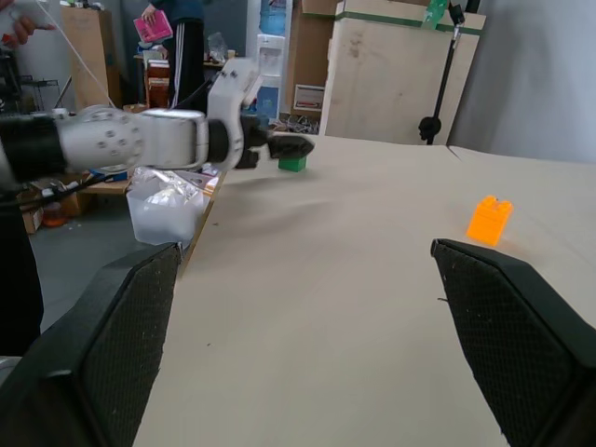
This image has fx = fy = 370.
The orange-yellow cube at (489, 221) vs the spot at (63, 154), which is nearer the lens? The spot at (63, 154) sits closer.
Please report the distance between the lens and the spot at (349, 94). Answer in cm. Maybe 109.4 cm.
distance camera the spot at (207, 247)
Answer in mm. It's 325 mm away.
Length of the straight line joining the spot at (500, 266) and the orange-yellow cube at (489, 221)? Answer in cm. I'd say 33.7 cm.
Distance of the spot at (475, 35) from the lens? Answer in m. About 1.015 m.
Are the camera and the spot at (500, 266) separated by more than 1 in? Yes
